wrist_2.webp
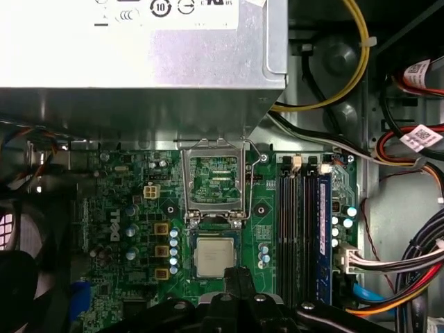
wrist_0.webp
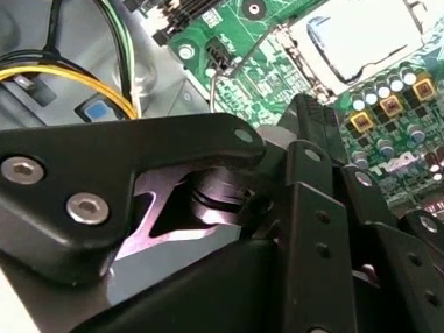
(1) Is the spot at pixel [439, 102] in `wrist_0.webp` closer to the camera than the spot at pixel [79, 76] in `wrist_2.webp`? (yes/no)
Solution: no
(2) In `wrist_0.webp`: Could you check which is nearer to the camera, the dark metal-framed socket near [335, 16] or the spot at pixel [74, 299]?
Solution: the spot at pixel [74, 299]
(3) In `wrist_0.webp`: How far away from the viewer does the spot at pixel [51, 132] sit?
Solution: 0.087 meters
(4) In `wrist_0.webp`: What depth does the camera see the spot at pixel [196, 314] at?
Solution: 0.069 meters
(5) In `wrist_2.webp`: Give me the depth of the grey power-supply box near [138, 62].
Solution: 0.088 meters
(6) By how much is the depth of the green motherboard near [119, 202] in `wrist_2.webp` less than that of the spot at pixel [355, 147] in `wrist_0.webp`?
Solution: 0.037 meters
